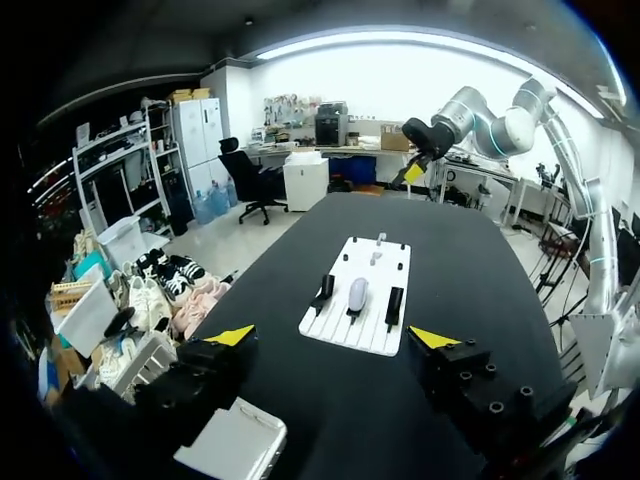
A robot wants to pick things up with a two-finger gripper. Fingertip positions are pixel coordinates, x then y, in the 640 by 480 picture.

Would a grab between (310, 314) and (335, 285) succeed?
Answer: Yes

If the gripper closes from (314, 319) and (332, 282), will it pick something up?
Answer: Yes

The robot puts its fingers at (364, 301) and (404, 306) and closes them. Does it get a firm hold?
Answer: No

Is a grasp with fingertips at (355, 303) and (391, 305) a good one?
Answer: No

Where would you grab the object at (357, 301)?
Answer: [[343, 299], [370, 305]]

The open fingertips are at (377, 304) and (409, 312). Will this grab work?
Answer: Yes

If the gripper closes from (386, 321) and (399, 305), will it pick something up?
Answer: No

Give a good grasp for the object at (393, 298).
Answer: [[380, 310], [405, 315]]

